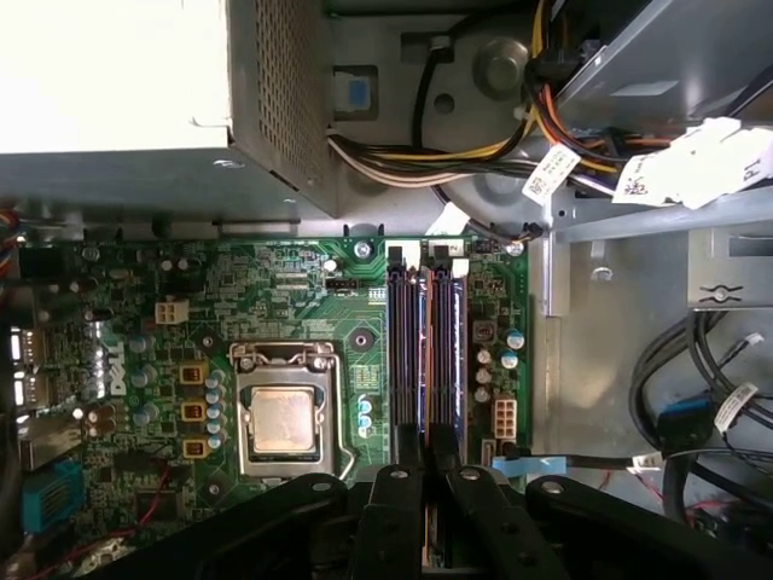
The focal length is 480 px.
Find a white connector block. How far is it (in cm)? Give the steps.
Position in the image: (170, 313)
Edges: (155, 312), (187, 312)
Size in pixels = 187 - 155 = 32 px
Actual size: about 1.4 cm
Distance = focal length * actual size / size in pixels = 480 * 1.4 / 32 = 21.0 cm
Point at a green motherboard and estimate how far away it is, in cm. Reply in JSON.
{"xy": [149, 326], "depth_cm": 22.8}
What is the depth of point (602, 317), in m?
0.246
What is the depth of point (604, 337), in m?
0.247
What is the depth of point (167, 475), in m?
0.237
